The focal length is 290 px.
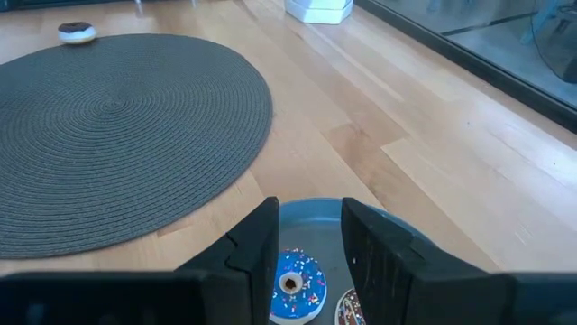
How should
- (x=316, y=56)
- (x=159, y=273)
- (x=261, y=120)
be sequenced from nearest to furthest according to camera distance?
(x=159, y=273), (x=261, y=120), (x=316, y=56)

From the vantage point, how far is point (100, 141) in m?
0.299

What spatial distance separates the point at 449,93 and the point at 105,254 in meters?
0.436

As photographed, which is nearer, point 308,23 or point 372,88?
point 372,88

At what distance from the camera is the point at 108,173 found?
0.272 m

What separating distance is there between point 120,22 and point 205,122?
0.323m

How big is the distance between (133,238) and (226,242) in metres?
0.197

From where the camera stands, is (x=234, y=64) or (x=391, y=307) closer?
(x=391, y=307)

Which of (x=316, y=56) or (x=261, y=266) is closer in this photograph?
(x=261, y=266)

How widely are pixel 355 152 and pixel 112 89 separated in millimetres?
306

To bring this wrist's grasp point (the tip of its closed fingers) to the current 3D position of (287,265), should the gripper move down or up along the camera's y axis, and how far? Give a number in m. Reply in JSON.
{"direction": "down", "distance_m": 0.053}

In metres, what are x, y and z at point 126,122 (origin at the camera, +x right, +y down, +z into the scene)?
(-0.178, -0.044, 0.322)

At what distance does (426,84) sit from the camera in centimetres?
41.6

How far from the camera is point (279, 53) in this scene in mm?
452

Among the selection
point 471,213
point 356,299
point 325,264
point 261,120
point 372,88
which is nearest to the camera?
point 356,299

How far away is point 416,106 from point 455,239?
192 millimetres

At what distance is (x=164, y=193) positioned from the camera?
260 millimetres

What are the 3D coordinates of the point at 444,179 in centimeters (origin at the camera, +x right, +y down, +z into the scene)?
(15.6, 1.7, 29.3)

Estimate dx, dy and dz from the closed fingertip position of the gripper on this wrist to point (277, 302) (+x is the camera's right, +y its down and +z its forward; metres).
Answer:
(-0.018, 0.071, 0.077)

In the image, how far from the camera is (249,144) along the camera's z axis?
30.8cm

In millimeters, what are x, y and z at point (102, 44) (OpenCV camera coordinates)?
(-283, -179, 441)

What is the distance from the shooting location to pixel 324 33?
1.675 feet

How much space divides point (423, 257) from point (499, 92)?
460mm

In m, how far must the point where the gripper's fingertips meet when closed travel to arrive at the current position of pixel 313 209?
0.133

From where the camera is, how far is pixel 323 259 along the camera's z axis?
8.77 inches

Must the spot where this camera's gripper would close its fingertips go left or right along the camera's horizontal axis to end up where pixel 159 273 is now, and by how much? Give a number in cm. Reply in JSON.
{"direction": "left", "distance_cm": 2.6}

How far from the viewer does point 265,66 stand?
1.389 feet
